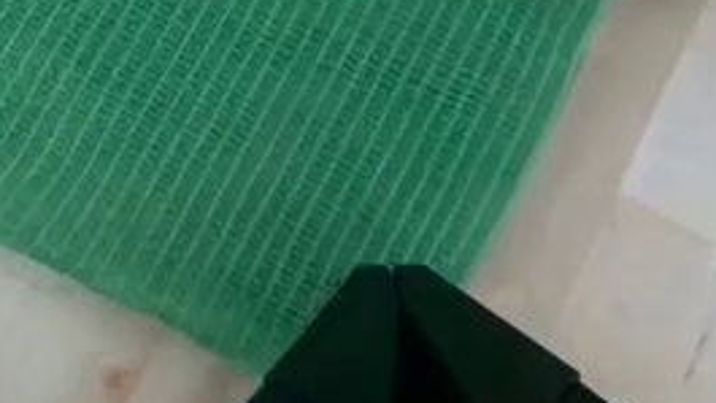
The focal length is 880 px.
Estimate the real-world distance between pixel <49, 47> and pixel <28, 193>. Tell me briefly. roughly 19 mm
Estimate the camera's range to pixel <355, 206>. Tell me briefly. The depth is 115 mm.
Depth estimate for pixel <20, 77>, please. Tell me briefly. The camera is 109 mm from pixel <20, 77>.
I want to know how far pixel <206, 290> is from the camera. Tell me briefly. Roughly 110 mm.
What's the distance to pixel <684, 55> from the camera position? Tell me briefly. Estimated at 125 mm.
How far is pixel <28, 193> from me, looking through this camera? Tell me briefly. Estimated at 108 mm.
